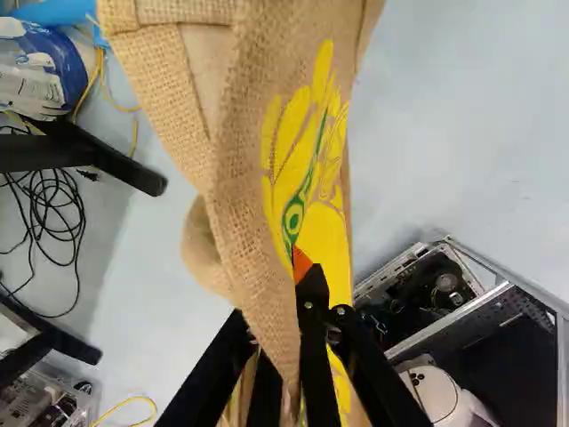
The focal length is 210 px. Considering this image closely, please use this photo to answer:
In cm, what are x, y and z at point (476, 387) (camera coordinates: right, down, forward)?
(30.3, 27.4, 33.7)

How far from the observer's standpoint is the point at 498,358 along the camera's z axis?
342 millimetres

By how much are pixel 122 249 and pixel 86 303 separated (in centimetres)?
34.6

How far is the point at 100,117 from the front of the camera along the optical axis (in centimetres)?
64.3

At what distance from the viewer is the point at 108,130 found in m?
0.653

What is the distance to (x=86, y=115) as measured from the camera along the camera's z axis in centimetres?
64.1

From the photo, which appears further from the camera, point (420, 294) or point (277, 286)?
point (420, 294)

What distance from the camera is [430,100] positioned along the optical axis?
1.872ft

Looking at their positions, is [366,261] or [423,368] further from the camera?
[366,261]

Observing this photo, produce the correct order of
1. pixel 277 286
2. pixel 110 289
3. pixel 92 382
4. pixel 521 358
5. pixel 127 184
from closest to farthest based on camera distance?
pixel 277 286 < pixel 521 358 < pixel 127 184 < pixel 110 289 < pixel 92 382

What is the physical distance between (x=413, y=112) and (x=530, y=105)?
0.310m

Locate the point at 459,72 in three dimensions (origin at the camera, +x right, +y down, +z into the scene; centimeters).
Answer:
(43.8, -39.2, 54.6)

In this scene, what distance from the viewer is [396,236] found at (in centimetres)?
68.2

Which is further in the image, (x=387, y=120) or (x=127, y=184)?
(x=127, y=184)

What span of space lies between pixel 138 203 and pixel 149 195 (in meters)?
0.093

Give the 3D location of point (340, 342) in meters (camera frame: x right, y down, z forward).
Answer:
(0.027, 0.070, 0.123)

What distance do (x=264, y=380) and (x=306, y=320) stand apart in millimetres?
37

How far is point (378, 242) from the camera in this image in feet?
2.276

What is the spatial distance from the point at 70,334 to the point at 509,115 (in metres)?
1.834

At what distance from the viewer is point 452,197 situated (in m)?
0.632

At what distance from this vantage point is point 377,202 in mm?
659

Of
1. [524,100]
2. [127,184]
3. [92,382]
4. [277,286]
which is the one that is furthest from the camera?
[92,382]

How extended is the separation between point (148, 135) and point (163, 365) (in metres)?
0.963
